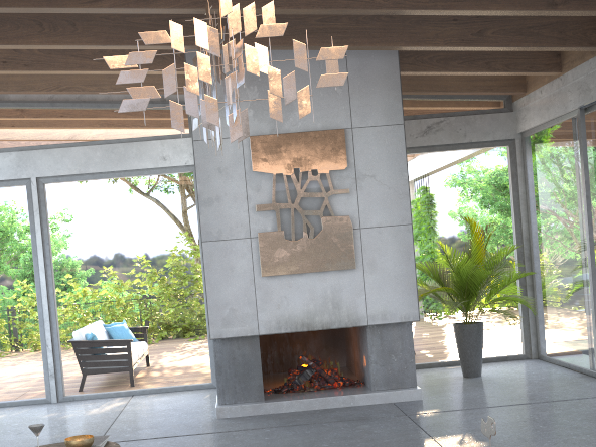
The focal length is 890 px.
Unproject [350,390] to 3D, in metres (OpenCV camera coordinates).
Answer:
(0.53, 1.67, 8.90)

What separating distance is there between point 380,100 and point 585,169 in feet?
7.32

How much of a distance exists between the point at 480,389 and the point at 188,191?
4.13 m

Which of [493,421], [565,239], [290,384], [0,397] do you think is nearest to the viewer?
[493,421]

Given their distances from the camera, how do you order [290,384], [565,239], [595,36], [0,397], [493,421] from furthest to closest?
[0,397] → [565,239] → [290,384] → [595,36] → [493,421]

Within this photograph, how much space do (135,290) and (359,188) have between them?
3.39m

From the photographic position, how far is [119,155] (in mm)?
10597

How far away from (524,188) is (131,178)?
15.5 feet

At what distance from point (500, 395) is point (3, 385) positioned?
5.79 m

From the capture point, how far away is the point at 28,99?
10614 mm

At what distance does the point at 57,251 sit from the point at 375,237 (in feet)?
13.3

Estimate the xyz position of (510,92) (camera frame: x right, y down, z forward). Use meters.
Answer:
(2.44, -1.49, 10.44)

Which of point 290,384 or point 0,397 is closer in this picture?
point 290,384

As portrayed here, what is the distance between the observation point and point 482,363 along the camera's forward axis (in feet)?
35.4

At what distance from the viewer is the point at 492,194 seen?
10962 millimetres

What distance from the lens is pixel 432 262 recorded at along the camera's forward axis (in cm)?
1088

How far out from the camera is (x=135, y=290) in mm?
10605

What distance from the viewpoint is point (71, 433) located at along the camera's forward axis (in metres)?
8.32

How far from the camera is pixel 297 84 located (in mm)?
8672

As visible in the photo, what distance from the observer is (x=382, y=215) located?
28.5 feet

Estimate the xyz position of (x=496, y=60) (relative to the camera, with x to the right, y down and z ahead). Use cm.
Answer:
(202, -165, 931)

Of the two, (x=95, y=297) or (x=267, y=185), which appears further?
(x=95, y=297)

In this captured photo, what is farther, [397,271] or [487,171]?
[487,171]
